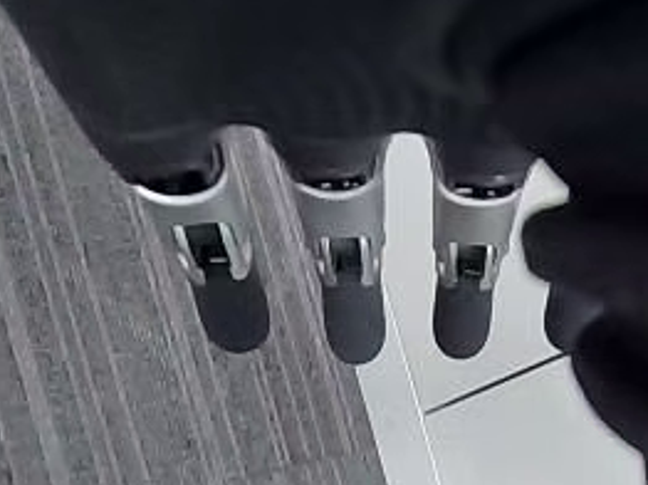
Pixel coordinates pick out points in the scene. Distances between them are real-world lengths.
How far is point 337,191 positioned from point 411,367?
56.9 cm

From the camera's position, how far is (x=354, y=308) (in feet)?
0.61

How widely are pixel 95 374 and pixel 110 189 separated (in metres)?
0.15

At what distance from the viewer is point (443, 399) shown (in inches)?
27.00

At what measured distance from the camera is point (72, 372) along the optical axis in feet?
2.02

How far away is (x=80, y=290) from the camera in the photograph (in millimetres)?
635

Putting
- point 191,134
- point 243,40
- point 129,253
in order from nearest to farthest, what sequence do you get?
point 243,40, point 191,134, point 129,253

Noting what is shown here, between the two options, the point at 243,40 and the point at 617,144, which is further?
the point at 243,40

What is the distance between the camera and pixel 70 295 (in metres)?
0.63

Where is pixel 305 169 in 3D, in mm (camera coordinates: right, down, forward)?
(-3, -13, 148)

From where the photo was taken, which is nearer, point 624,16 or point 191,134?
point 624,16

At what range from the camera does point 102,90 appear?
0.09 m

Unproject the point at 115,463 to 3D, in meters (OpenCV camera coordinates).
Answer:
(-0.159, 0.172, 0.609)

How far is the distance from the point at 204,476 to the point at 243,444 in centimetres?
4.2

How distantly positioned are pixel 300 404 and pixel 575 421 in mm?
268

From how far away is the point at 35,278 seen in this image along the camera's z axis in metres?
0.62

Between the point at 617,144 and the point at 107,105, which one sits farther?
the point at 107,105

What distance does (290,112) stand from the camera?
0.08 meters

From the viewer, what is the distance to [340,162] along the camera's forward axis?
5.56 inches

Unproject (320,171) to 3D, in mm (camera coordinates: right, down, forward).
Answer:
(0, -12, 146)

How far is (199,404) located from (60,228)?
6.49 inches

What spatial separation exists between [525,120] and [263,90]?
0.03 meters

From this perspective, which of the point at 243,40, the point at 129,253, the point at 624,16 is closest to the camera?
the point at 624,16
